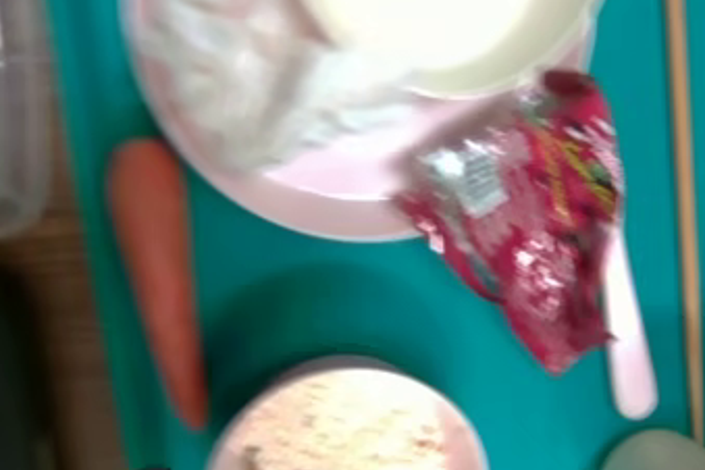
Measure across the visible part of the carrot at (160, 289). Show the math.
Physical span: about 12.5 cm
Opposite edges: (139, 139), (178, 417)
Span in the image = sqrt((178 - 139)^2 + (417 - 139)^2) = 281 px
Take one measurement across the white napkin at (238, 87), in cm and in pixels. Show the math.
Physical span: about 5.9 cm
Opposite edges: (200, 137), (296, 16)
Span in the image = sqrt((296 - 200)^2 + (137 - 16)^2) = 154 px
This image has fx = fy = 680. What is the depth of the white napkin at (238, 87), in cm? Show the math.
Distance = focal length * physical span / span in the image = 680 * 5.9 / 154 = 26.1 cm
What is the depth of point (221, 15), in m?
0.237
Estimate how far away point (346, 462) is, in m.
0.313
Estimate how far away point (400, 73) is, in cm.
23.7
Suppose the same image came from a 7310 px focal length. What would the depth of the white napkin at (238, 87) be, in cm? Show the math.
Distance = focal length * physical span / span in the image = 7310 * 5.9 / 154 = 280.1 cm
